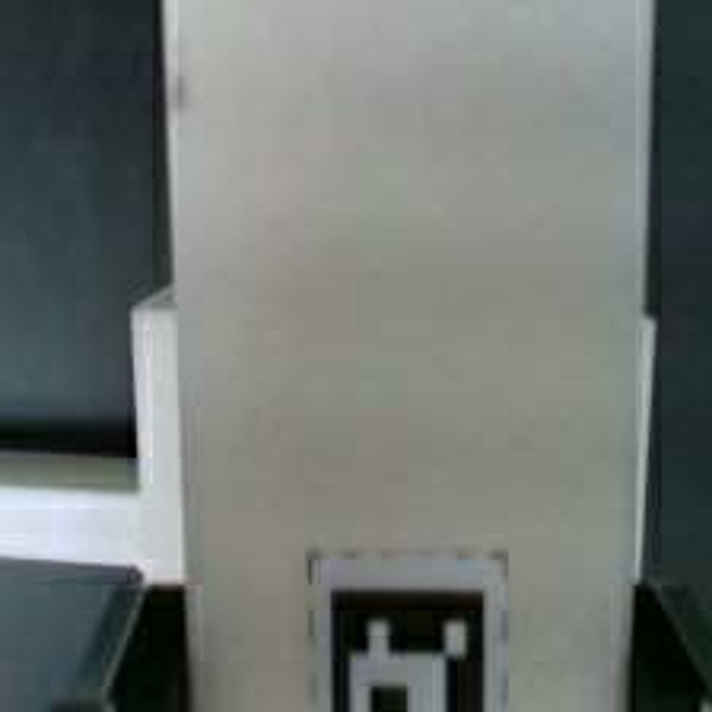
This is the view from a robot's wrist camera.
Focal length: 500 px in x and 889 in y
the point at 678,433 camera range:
9.9 inches
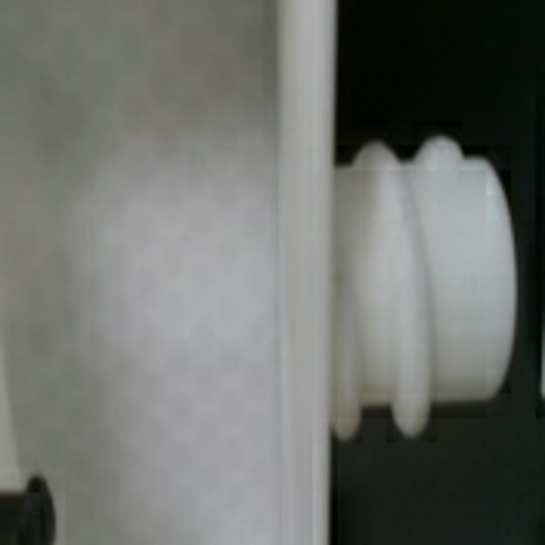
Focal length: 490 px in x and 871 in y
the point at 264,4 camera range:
3.5 inches
